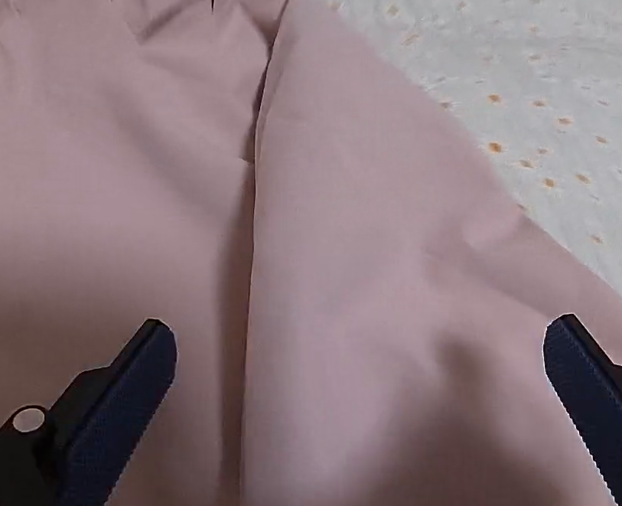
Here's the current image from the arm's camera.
**is the spot at [239, 405] nearer to camera compared to the spot at [621, 151]
Reply YES or NO.**
YES

**Which of the spot at [249, 346] and the spot at [49, 8] is at the greater distance from the camera?**
spot at [49, 8]

**So how far is the spot at [249, 346] from the spot at [239, 405]? Answer in millimeters.**
21

**Report the depth value at the spot at [280, 194]. Answer in millimeters.**
159

**Give the depth of the spot at [483, 449] relative to the camera. Answer in millimeters.**
134

